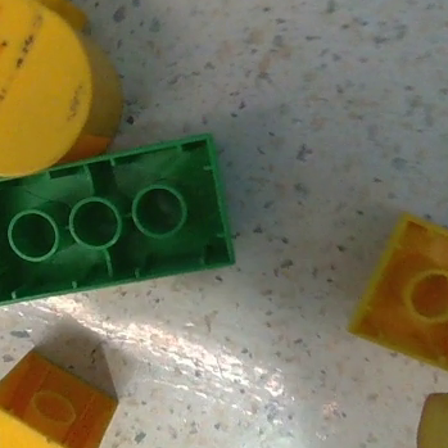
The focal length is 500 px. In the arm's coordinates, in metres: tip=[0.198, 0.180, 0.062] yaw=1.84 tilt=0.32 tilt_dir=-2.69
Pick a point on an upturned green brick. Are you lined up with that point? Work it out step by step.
Upturned green brick: at (98, 220)
Going straight down, the gripper lands at: (214, 329)
Offset right in the picture ≈ -0.030 m
Offset up in the picture ≈ 0.034 m
Picture right, in the arm's axes = (cos(yaw), sin(yaw)) = (cos(1.84), sin(1.84)) = (-0.266, 0.964)
Picture up, in the arm's axes = (-sin(yaw), cos(yaw)) = (-0.964, -0.266)
Move = offset right · picture right + offset up · picture up = -0.030 · (-0.266, 0.964) + 0.034 · (-0.964, -0.266) = (-0.025, -0.038) m
Goal = tip + move = (0.198, 0.180) + (-0.025, -0.038) = (0.173, 0.142) m
Distance to move = √((-0.025)² + (-0.038)²) = 0.045 m
Lined up (within 0.02 m)? 0.045 ≥ 0.02, so no
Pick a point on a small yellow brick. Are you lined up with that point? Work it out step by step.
Small yellow brick: at (49, 429)
Going straight down, the gripper lands at: (214, 329)
Offset right in the picture ≈ -0.041 m
Offset up in the picture ≈ -0.018 m
Picture right, in the arm's axes = (cos(yaw), sin(yaw)) = (cos(1.84), sin(1.84)) = (-0.266, 0.964)
Picture up, in the arm's axes = (-sin(yaw), cos(yaw)) = (-0.964, -0.266)
Move = offset right · picture right + offset up · picture up = -0.041 · (-0.266, 0.964) + (-0.018) · (-0.964, -0.266) = (0.028, -0.035) m
Goal = tip + move = (0.198, 0.180) + (0.028, -0.035) = (0.226, 0.145) m
Distance to move = √(0.028² + (-0.035)²) = 0.045 m
Lined up (within 0.02 m)? 0.045 ≥ 0.02, so no
